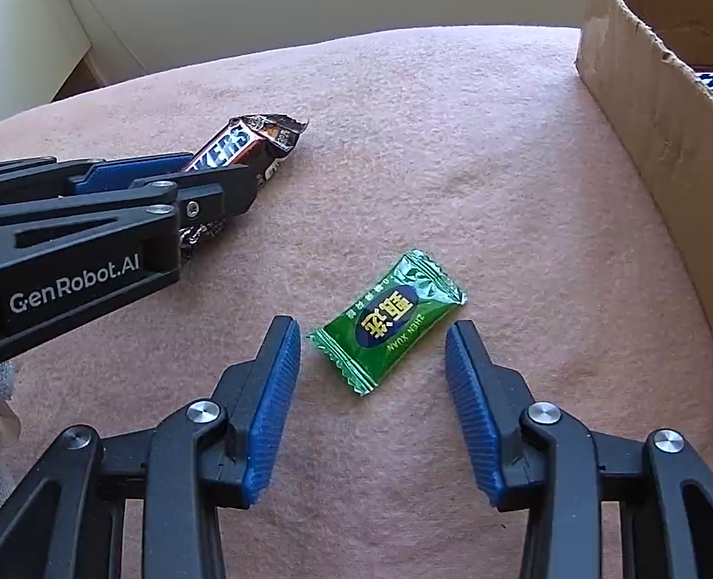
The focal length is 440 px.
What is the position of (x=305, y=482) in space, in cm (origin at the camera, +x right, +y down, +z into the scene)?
(-1.5, 5.7, 11.7)

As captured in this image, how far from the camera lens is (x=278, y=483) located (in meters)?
0.12

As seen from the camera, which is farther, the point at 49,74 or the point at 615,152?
the point at 49,74

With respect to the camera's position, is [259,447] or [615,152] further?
[615,152]

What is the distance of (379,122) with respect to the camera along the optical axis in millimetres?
173

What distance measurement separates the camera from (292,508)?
0.12 meters

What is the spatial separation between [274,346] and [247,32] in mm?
629

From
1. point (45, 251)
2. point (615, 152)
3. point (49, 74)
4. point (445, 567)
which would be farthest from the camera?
point (49, 74)

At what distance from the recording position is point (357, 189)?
15.9 centimetres

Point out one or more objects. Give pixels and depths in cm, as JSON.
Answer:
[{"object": "small green candy", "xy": [388, 322], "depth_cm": 12.7}]

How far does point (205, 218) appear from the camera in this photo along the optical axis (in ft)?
0.45

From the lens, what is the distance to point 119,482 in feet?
0.22

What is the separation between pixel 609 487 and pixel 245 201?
0.15m

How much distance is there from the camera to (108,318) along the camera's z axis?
153 millimetres

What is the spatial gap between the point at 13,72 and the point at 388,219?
2.086 ft

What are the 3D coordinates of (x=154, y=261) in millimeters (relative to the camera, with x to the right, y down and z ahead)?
(-48, -5, 95)

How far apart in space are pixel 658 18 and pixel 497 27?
9.1cm

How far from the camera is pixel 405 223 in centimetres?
14.9
